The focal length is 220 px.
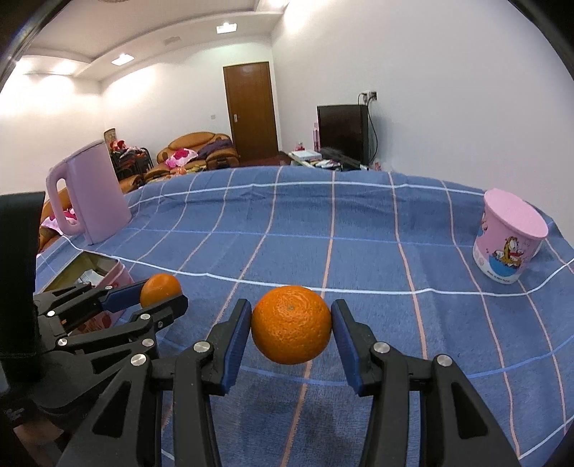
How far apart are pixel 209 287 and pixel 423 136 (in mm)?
1279

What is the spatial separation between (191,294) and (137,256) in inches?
6.15

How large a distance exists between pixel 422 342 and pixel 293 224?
221 mm

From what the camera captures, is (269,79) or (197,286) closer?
(197,286)

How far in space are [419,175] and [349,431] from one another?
133.2 cm

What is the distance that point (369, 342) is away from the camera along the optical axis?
79 millimetres

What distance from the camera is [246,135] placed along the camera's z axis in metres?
3.85

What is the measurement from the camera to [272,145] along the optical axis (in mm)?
4105

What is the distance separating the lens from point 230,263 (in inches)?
9.99

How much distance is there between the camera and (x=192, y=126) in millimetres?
3399

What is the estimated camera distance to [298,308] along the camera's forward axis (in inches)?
4.27

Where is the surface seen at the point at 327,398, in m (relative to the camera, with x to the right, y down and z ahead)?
(0.025, 0.100, 0.120)

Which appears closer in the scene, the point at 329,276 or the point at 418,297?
the point at 418,297

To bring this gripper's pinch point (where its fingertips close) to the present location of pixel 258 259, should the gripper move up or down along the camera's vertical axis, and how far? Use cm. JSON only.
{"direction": "up", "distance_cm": 2.2}

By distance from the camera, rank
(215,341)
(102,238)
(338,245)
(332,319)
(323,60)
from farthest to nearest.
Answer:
(323,60) > (102,238) > (338,245) > (332,319) > (215,341)

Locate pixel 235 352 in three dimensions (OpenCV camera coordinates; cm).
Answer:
(-2.2, 4.3, 8.1)

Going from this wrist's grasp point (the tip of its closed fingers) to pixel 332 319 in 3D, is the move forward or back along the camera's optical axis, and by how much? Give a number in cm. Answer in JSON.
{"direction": "back", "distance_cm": 1.8}

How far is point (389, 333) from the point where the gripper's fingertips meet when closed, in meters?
0.09

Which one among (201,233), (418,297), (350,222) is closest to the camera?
(418,297)

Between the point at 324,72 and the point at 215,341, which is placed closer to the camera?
the point at 215,341

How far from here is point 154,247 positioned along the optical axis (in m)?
0.30

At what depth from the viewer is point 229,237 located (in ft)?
0.99

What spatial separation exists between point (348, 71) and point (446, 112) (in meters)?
1.05

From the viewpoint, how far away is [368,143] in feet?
4.57

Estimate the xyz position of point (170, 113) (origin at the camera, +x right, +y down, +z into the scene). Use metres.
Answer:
(-2.219, -2.503, 3.129)

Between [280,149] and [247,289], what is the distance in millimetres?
4484

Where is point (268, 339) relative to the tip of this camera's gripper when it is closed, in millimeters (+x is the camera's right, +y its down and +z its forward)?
(-11, 9, -27)
